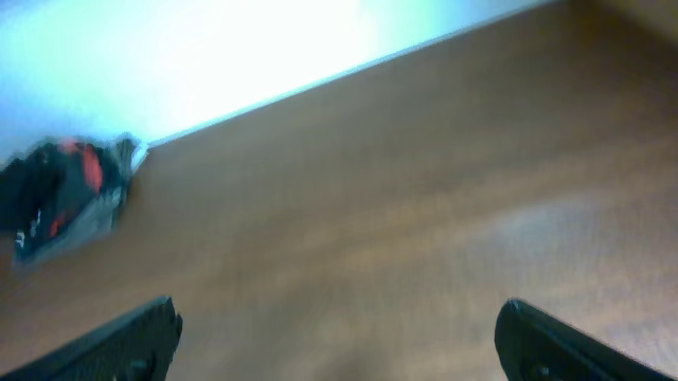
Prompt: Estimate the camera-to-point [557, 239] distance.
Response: Around 0.427 metres.

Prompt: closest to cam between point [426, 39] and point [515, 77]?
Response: Point [515, 77], by the look of it.

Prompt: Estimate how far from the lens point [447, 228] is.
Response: Roughly 0.485 metres.

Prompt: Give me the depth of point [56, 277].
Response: About 0.688 metres.

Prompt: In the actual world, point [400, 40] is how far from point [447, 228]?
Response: Roughly 0.491 metres in a straight line.

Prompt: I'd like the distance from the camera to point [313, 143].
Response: About 0.699 metres from the camera.

